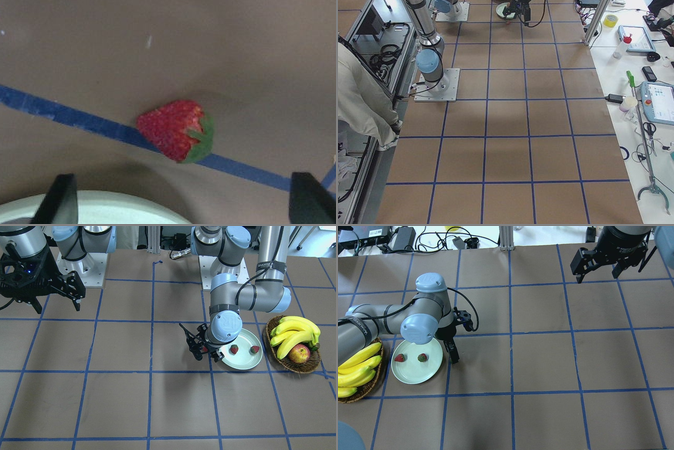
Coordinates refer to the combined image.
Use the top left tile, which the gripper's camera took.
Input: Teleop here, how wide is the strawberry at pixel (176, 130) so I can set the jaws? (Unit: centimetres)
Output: approximately 3.3 centimetres
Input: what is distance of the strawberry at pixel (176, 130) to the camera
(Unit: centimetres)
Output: approximately 16.7 centimetres
